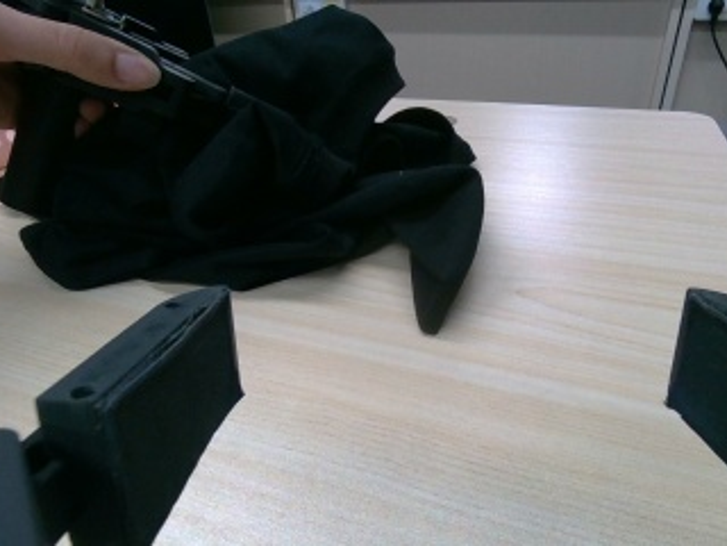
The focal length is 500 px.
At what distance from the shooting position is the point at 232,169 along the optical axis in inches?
9.03

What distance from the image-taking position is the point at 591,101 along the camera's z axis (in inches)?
58.68

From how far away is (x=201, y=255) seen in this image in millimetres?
258

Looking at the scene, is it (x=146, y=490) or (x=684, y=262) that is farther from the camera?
(x=684, y=262)

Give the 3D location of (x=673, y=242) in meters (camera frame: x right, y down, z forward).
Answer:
(0.167, -0.017, 0.250)

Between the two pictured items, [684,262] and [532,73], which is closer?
[684,262]

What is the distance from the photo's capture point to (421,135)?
12.09 inches

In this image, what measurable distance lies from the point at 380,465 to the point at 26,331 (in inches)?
7.02

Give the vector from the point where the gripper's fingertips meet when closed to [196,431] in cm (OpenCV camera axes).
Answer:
(-4.5, 1.8, -3.1)

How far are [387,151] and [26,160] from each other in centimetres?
19.1

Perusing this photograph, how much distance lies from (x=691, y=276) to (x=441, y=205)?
0.125m

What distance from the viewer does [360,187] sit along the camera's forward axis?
25.8 centimetres

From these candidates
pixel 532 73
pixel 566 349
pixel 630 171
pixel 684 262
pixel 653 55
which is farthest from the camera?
pixel 532 73

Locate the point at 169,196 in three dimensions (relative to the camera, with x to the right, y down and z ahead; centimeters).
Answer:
(-9.1, -3.6, 24.2)

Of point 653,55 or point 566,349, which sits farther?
point 653,55

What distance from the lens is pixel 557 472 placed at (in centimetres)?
14.5

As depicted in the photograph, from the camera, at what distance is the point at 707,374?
7.9cm

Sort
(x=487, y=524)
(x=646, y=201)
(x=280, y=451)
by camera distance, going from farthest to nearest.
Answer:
(x=646, y=201) → (x=280, y=451) → (x=487, y=524)

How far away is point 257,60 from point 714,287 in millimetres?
251

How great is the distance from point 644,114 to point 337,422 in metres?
0.444

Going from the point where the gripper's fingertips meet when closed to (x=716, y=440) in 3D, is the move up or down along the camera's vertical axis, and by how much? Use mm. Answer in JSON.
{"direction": "down", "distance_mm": 22}

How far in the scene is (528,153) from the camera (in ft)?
1.244

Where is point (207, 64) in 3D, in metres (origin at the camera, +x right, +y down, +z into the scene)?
(-0.078, -0.105, 0.255)

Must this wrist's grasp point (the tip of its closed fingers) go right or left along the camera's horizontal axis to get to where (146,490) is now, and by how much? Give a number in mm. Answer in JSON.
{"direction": "left", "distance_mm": 47}

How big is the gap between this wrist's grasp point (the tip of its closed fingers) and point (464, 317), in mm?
107

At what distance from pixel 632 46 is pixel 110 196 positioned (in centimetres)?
157.2

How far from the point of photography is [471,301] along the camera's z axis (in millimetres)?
223
